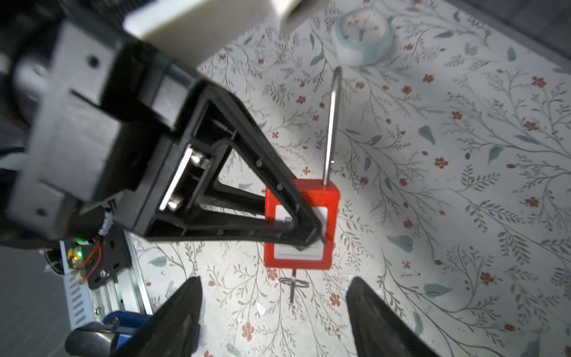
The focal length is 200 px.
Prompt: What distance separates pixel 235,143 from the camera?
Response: 7.9cm

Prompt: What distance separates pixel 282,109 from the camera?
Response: 36.8cm

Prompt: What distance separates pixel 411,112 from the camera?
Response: 32.3cm

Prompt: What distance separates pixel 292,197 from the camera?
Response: 9.7cm

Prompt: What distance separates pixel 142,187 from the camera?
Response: 7.6cm

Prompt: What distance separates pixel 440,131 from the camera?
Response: 30.5cm

